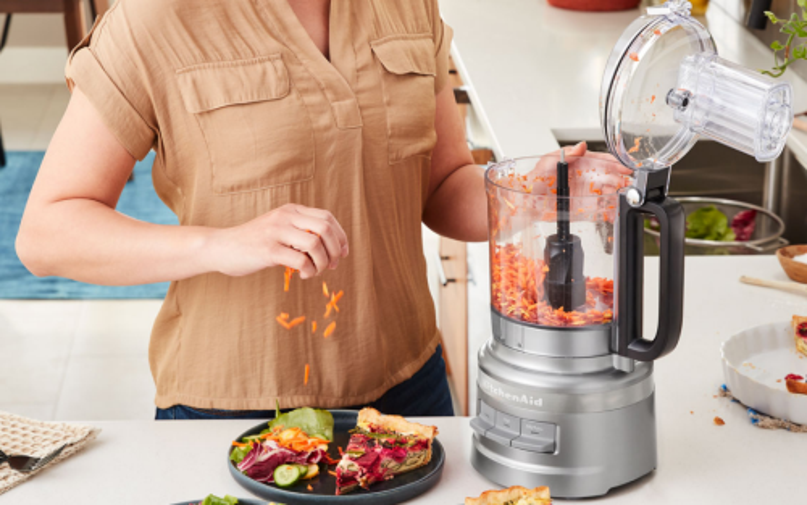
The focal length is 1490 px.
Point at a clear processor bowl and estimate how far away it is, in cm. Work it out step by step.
Pixel: (541, 221)
Edge pixels: (547, 325), (554, 154)
Apparent span = √((554 - 547)² + (325 - 154)²) = 171 px
Physical span ≈ 18.7 cm
Distance = focal length · physical span / apparent span = 1490 · 18.7 / 171 = 162.9 cm
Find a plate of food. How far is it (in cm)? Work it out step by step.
Pixel: (336, 457)
Edge pixels: (228, 459), (444, 457)
Apparent span = √((444 - 228)² + (459 - 457)²) = 216 px
Physical span ≈ 23.6 cm
Distance = focal length · physical span / apparent span = 1490 · 23.6 / 216 = 162.8 cm
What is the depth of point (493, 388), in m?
1.62
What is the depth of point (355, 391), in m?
1.89
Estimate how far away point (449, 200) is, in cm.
202.7
